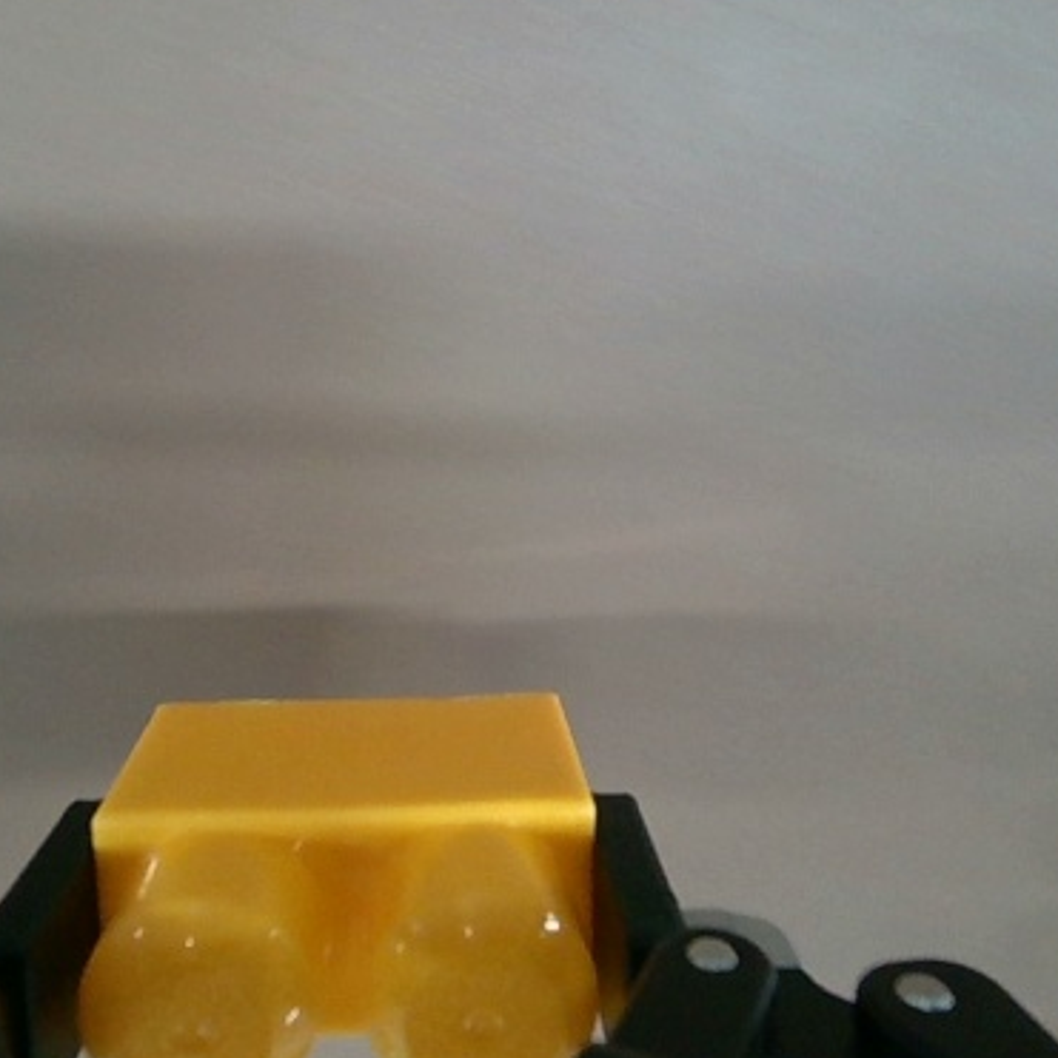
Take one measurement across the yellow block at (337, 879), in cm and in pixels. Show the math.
Real size: about 4.5 cm
Edge pixels: (337, 702), (337, 1030)
Size in pixels = 1030 - 702 = 328 px
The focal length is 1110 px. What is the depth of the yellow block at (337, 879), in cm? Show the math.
Distance = focal length * real size / size in pixels = 1110 * 4.5 / 328 = 15.2 cm
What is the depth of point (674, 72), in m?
0.212
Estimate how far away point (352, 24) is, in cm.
20.4
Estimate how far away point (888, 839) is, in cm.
25.7
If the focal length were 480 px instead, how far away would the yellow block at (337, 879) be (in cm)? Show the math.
Distance = focal length * real size / size in pixels = 480 * 4.5 / 328 = 6.6 cm
